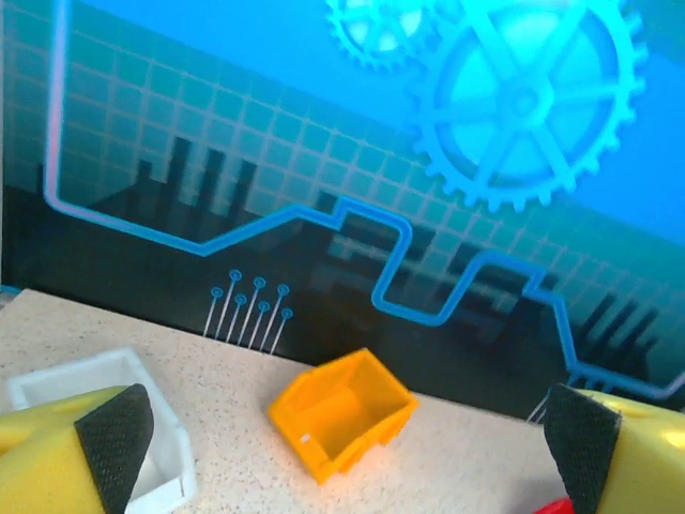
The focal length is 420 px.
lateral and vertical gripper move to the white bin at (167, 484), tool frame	left 184 mm, down 327 mm
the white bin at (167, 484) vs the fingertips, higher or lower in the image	lower
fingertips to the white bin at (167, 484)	425 mm
